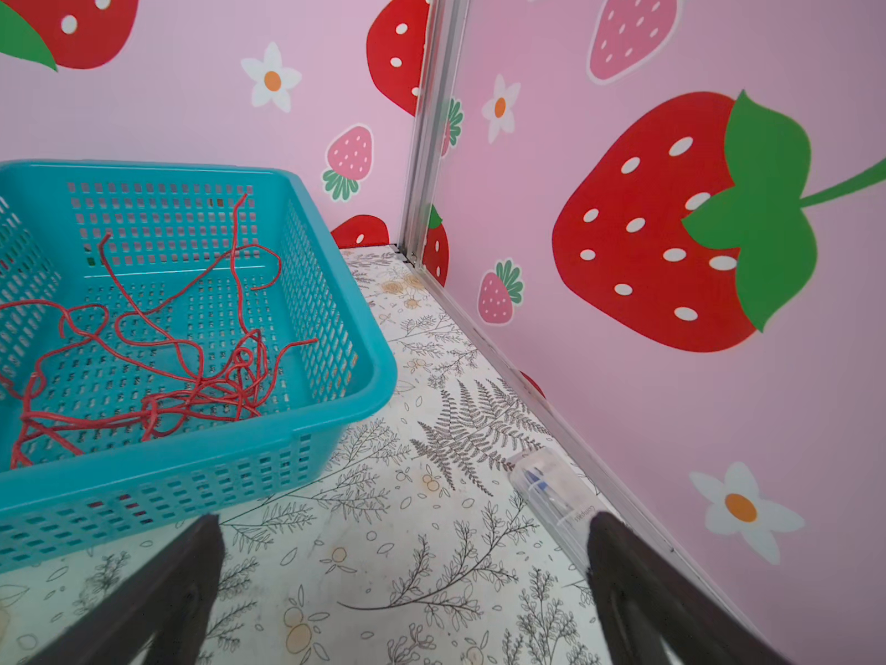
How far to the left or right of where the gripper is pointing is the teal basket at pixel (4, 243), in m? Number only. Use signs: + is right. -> -0.312
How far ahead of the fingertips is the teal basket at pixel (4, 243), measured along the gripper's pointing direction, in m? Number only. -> 0.229
